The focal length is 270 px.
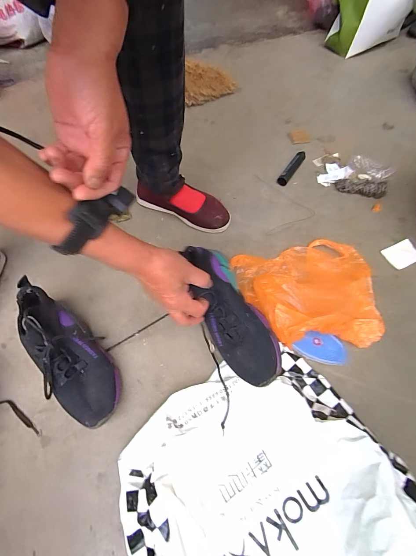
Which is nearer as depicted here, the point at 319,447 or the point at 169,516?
the point at 169,516

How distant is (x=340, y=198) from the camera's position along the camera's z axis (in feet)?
2.196

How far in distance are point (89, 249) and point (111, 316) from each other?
0.270 meters

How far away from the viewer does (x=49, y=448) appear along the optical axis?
41.7cm

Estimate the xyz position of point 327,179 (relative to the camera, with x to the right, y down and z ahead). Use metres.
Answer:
(0.303, -0.248, 0.691)

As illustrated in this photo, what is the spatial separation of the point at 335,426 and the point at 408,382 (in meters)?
0.202

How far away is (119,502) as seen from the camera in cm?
37.2

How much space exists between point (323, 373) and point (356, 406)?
0.065 metres

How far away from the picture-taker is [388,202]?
650 mm

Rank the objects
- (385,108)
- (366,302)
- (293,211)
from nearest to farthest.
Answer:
(366,302), (293,211), (385,108)

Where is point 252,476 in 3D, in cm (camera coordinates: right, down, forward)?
(6.3, 28.3, 38.9)

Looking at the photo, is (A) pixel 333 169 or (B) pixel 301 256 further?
(A) pixel 333 169

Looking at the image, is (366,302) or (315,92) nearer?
(366,302)

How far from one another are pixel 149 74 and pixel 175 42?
0.167 ft

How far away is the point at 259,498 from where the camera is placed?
0.376m

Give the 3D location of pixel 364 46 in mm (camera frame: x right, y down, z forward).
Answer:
(570, -842, 995)

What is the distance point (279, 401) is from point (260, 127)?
2.493ft

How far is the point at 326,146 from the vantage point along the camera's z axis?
2.514ft

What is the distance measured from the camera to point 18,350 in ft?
1.599

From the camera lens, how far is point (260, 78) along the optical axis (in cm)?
96.6

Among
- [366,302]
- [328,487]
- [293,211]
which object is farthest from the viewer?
[293,211]

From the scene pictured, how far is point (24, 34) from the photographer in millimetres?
966

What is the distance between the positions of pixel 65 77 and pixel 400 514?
533 millimetres
